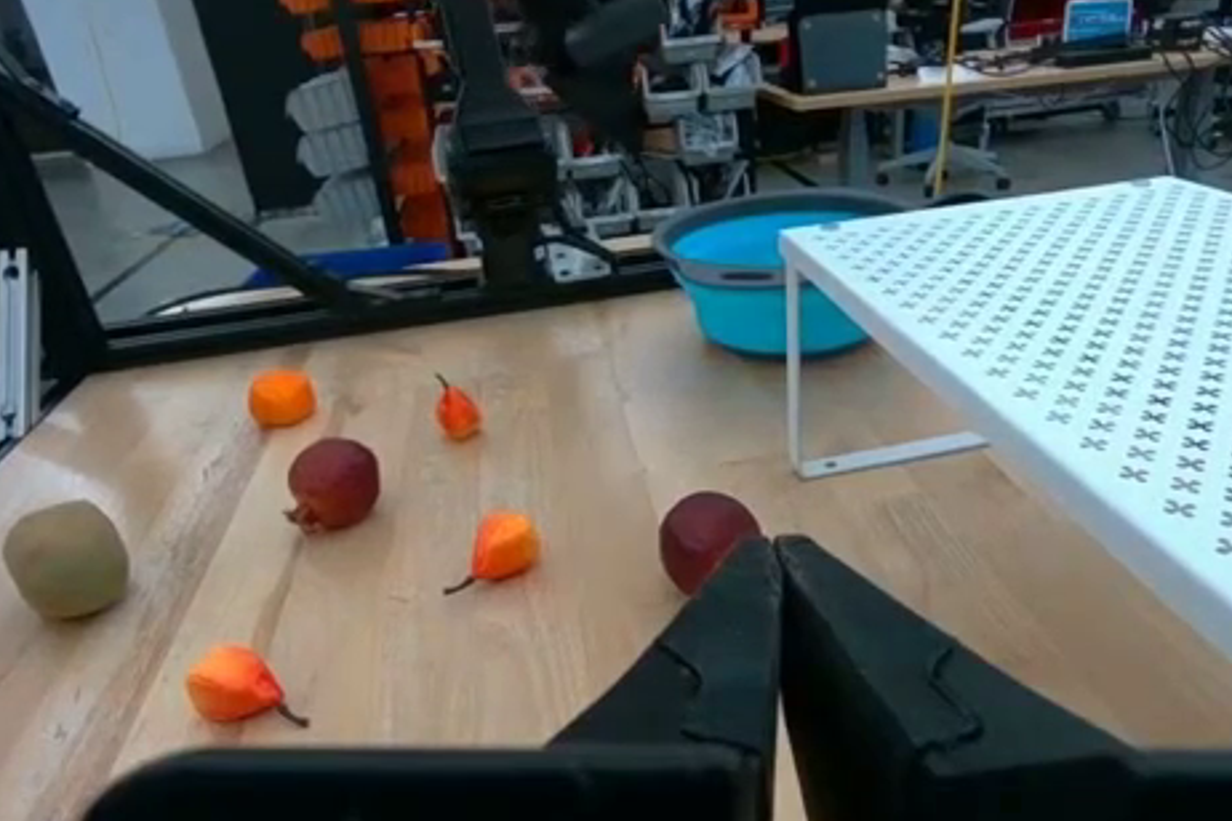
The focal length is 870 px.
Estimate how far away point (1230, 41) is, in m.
2.587
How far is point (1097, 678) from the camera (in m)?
0.336
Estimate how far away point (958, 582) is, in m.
0.393
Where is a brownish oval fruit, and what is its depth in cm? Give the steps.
Pixel: (334, 473)
Endpoints: (289, 485), (380, 485)
Apparent size = 380 - 289 = 91 px
Physical size ~ 4.6 cm
Distance from the camera = focal length * physical size / apparent size = 870 * 4.6 / 91 = 44.0 cm
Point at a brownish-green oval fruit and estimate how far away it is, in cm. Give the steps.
Pixel: (68, 555)
Endpoints: (42, 510), (93, 612)
Apparent size = sqrt((93 - 42)**2 + (612 - 510)**2) = 114 px
Physical size ~ 5.7 cm
Distance from the camera = focal length * physical size / apparent size = 870 * 5.7 / 114 = 43.5 cm
